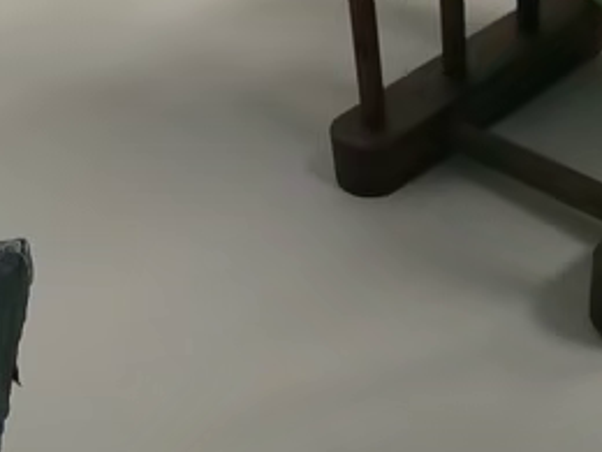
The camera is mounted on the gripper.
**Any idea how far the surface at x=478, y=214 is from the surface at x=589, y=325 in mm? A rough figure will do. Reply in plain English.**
52 mm or so.

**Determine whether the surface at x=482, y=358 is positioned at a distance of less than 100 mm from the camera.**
no

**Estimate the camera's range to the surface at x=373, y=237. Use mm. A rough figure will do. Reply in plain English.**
Roughly 264 mm.

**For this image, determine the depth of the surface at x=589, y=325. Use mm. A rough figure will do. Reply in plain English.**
I'd say 227 mm.

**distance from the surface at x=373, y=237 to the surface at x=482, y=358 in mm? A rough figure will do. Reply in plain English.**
About 56 mm apart.

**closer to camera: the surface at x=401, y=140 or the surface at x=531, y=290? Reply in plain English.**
The surface at x=531, y=290 is closest.

